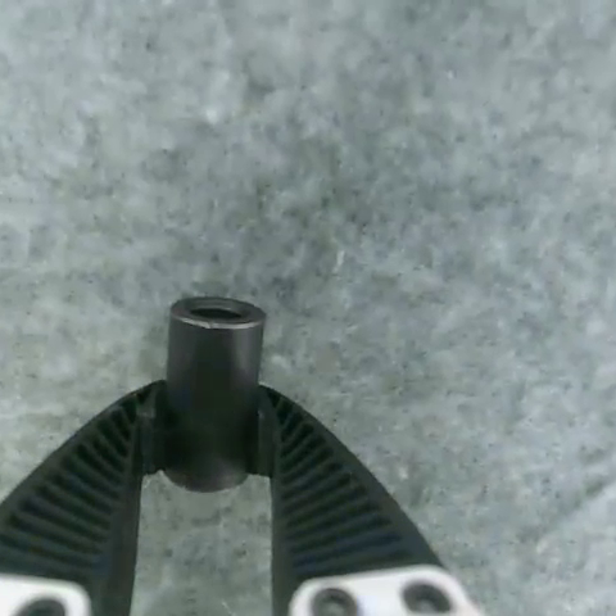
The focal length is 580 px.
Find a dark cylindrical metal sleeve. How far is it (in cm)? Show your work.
Location: (214, 333)
Edge pixels: (166, 390), (257, 398)
Apparent size = sqrt((257 - 166)^2 + (398 - 390)^2) = 91 px
True size: about 1.8 cm
Depth = focal length * true size / apparent size = 580 * 1.8 / 91 = 11.5 cm
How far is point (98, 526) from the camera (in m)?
0.09
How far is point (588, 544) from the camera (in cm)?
14.6
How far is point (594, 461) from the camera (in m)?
0.14
